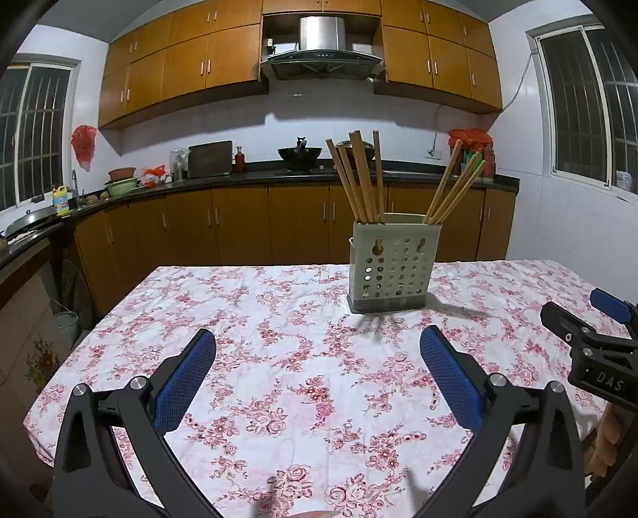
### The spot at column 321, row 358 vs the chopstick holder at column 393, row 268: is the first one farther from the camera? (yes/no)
no

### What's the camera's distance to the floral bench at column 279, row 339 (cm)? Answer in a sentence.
From the lens, the floral bench at column 279, row 339 is about 32.5 cm away.

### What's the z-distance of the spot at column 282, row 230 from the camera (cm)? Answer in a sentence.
The camera is separated from the spot at column 282, row 230 by 159.7 cm.

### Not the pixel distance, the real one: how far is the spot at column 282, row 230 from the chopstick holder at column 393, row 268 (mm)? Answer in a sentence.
In the real scene, the spot at column 282, row 230 and the chopstick holder at column 393, row 268 are separated by 1299 mm, point to point.

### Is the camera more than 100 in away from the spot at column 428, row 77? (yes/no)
no

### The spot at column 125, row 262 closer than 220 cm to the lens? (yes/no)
yes

